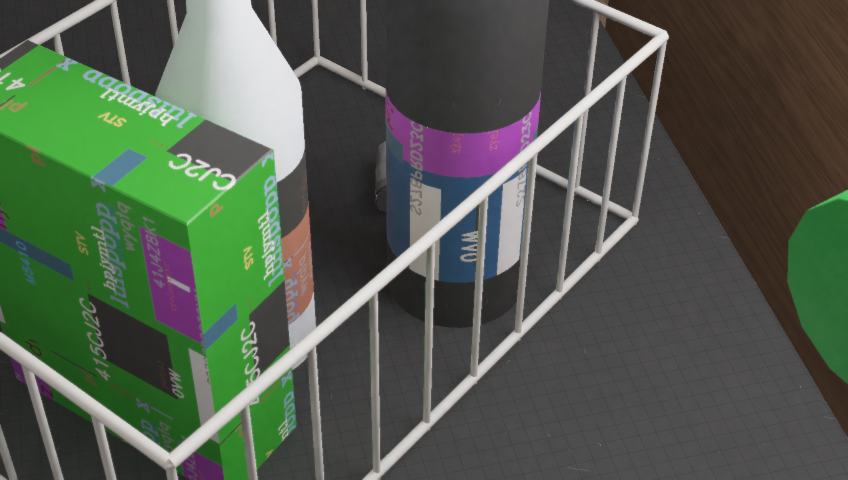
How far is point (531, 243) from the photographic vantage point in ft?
2.961

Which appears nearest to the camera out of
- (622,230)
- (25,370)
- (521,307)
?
(25,370)

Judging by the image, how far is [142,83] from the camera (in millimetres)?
1023

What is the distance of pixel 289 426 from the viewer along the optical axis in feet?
2.559

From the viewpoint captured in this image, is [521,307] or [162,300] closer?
[162,300]

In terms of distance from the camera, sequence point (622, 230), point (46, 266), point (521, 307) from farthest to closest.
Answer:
point (622, 230)
point (521, 307)
point (46, 266)

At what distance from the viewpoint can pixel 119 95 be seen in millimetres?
672

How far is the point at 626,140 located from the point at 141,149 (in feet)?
1.443

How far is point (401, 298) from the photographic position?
85.3cm

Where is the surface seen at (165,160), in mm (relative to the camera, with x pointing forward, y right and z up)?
(637, -121, 37)

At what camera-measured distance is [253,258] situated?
0.669 m

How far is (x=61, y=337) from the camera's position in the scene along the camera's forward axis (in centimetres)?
74.4

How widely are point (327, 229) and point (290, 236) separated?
16.0 cm

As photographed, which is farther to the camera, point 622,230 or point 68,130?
point 622,230

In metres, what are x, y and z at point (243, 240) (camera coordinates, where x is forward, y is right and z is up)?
(0.654, -0.087, 0.000)

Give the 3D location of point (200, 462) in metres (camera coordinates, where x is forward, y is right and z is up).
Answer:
(0.739, -0.121, -0.121)

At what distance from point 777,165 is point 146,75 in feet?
1.853

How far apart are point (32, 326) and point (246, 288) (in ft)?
0.508

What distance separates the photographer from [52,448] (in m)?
0.667

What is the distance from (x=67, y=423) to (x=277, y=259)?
0.625ft

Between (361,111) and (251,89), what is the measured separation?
325 millimetres

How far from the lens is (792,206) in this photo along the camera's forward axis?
120.8 cm
